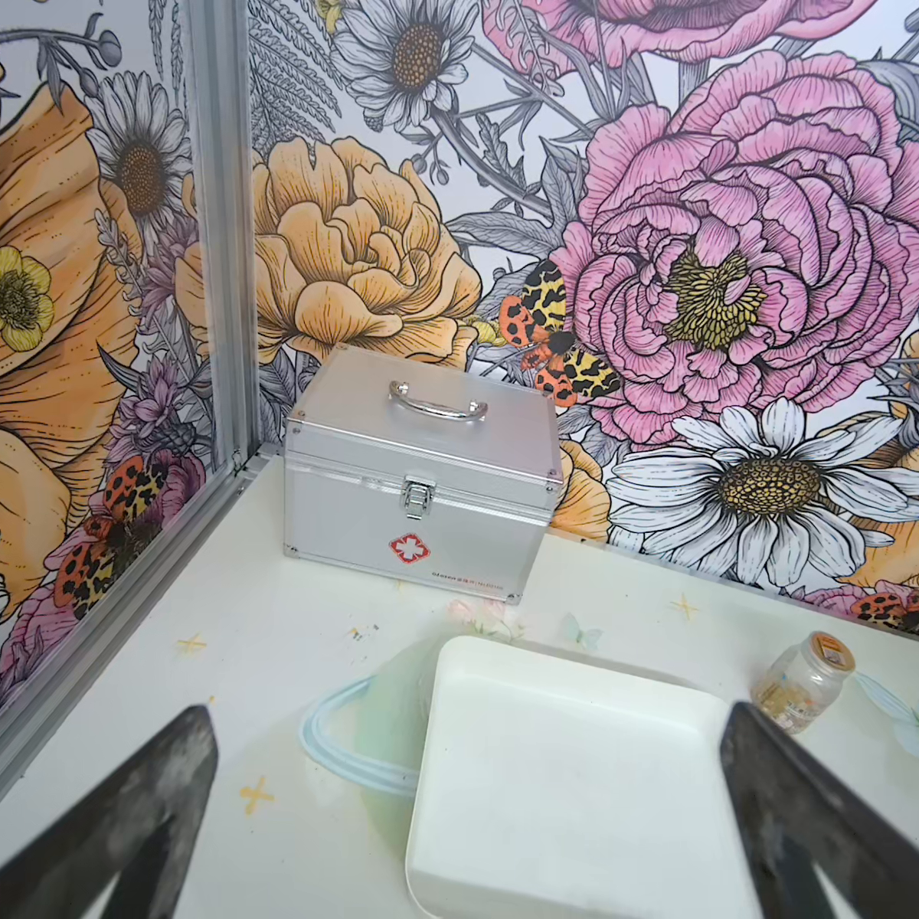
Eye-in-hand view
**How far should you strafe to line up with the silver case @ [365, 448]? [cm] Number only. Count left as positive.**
9.8

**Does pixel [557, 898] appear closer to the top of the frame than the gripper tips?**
no

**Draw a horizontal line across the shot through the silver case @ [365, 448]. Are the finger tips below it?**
yes

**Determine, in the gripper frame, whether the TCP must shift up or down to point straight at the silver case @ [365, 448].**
down

